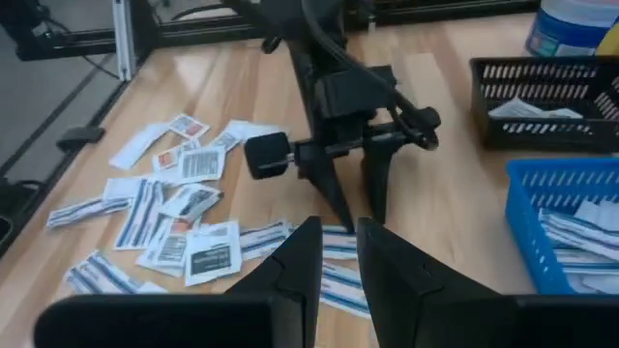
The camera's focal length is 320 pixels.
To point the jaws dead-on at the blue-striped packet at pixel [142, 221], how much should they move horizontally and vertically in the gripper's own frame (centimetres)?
left 18.6, down 10.6
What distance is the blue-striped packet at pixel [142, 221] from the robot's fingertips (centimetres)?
28.8
